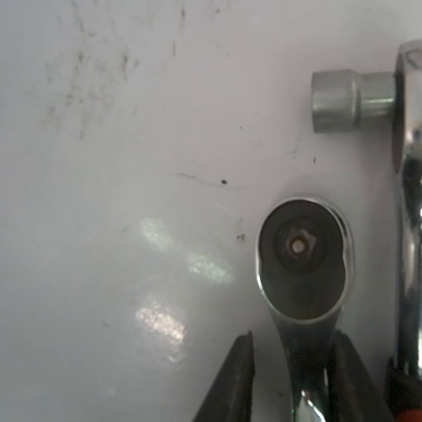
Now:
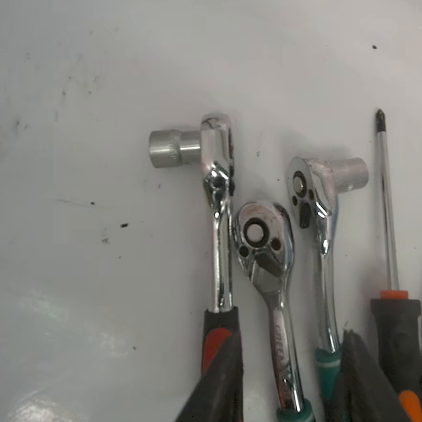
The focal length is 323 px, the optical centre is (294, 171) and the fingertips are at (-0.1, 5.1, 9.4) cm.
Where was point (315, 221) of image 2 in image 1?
out of view
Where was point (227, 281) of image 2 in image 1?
out of view
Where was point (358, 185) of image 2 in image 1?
out of view
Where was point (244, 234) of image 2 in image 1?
out of view
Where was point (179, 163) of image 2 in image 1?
[354, 127]
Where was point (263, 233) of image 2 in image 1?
out of view
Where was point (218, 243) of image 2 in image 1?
[416, 268]
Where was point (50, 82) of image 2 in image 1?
out of view
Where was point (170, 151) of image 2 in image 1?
[345, 107]
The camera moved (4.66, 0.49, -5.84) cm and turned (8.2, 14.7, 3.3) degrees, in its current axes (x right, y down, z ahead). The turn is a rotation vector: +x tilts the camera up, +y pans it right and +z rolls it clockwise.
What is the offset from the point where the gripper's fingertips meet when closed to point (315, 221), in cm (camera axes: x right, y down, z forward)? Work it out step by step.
Same point in image 1: out of view, so can't triangulate
Estimated depth ≈ 15.9 cm
Right of the camera ≈ 1.0 cm
Down from the camera ≈ 2.3 cm
From the fingertips = (right, down, depth) − fingertips = (1.0, 2.3, 15.9) − (-0.1, 5.1, 9.4) = (1.1, -2.8, 6.5) cm
If I closed now, would that point be between the fingertips? no
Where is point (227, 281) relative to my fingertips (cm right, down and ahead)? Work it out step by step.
Same point in image 1: out of view, so can't triangulate
Estimated depth ≈ 14.7 cm
Right of the camera ≈ -3.0 cm
Down from the camera ≈ 4.7 cm
From the fingertips = (right, down, depth) − fingertips = (-3.0, 4.7, 14.7) − (-0.1, 5.1, 9.4) = (-2.9, -0.4, 5.3) cm
If I closed now, would that point be between the fingertips? no
